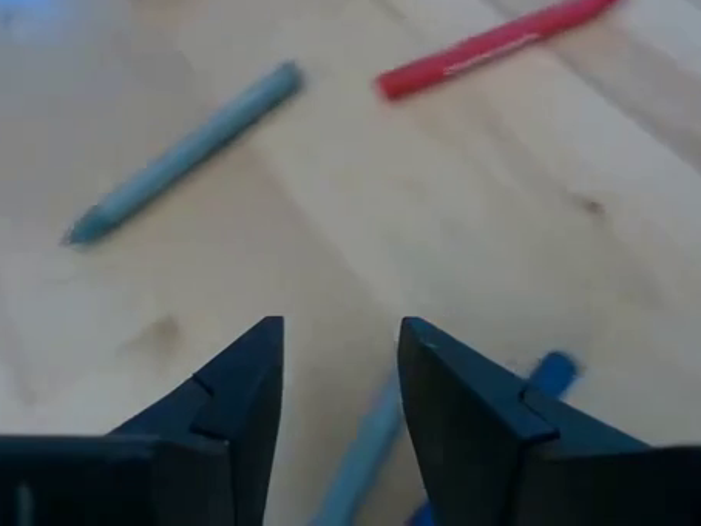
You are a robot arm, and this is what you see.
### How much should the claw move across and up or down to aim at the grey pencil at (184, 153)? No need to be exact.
I'd say 5 centimeters to the left and 3 centimeters up.

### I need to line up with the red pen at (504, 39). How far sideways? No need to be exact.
Should be 5 centimeters to the right.

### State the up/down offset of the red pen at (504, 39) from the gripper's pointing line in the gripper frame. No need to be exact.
Go 7 centimeters up.

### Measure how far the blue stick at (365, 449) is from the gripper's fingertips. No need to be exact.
My estimate: 3 centimeters.

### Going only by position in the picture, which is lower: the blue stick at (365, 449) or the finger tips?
In the picture, the blue stick at (365, 449) appears lower than the finger tips.

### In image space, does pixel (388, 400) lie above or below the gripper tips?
Pixel (388, 400) appears below the gripper tips in the photo.

